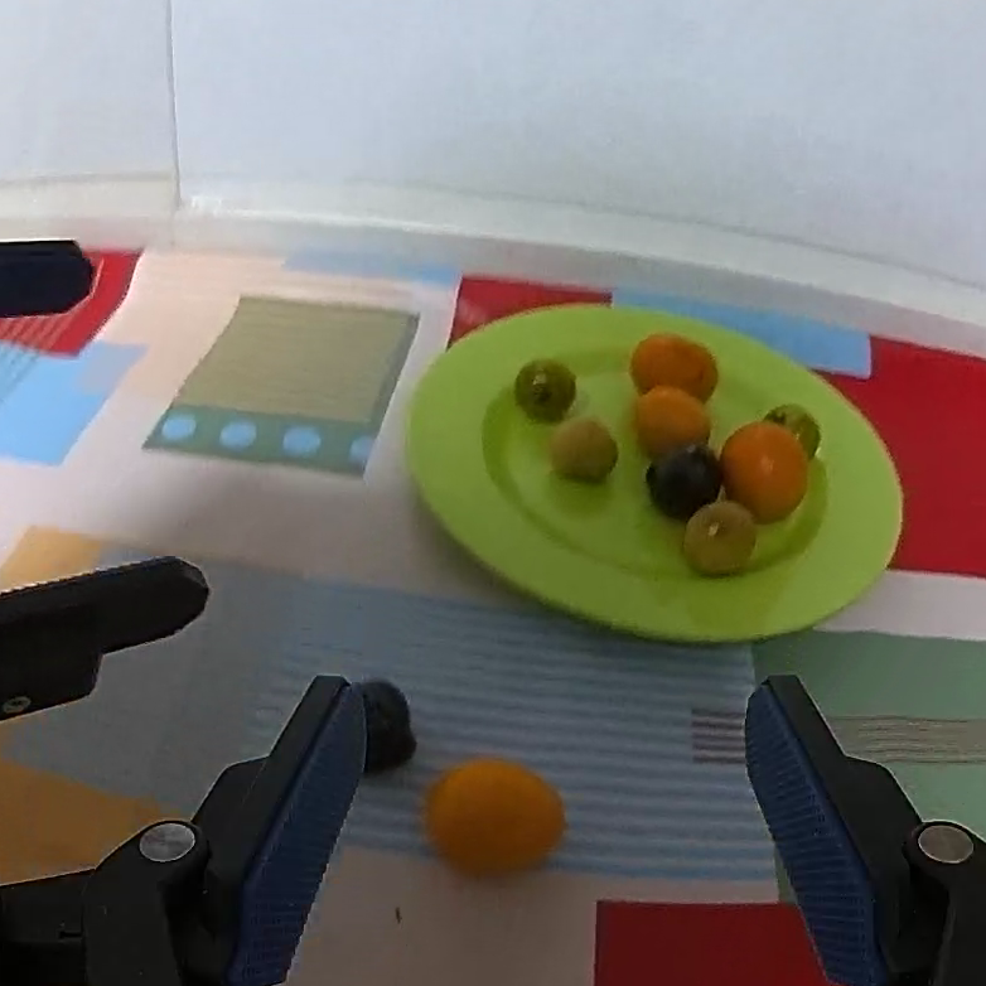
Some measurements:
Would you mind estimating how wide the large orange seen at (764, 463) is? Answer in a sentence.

The large orange seen at (764, 463) measures 3.6 cm across.

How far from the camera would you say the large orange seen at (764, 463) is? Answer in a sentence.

The estimated depth of the large orange seen at (764, 463) from the camera is 30.1 cm.

